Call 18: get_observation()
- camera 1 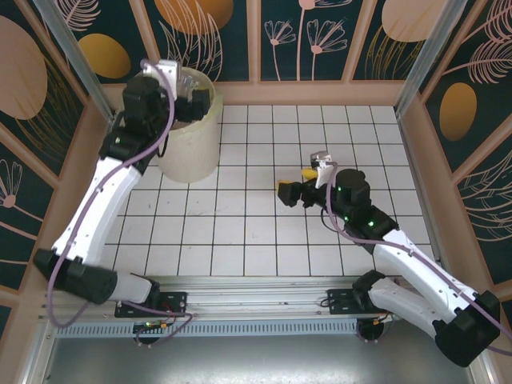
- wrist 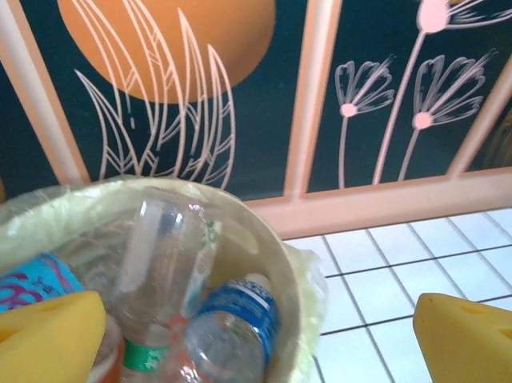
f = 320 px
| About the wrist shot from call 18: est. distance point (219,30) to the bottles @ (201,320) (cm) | 32.1 |
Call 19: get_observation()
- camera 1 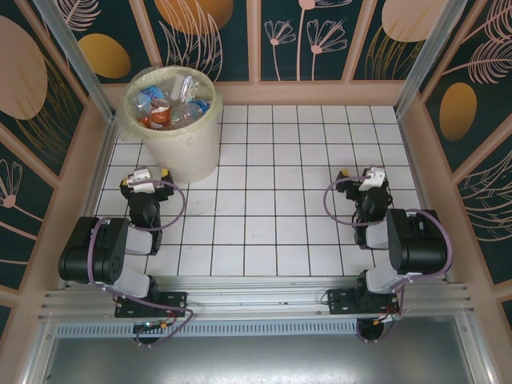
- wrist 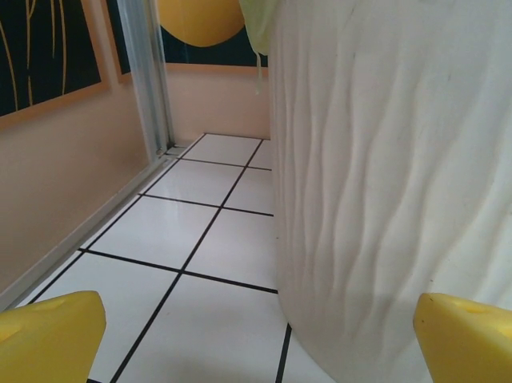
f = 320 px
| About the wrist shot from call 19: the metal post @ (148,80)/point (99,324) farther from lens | metal post @ (148,80) |
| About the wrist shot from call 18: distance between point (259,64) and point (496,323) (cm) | 39.6 |
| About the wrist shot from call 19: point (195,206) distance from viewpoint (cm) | 35.5 |
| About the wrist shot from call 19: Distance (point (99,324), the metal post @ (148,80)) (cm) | 45.0 |
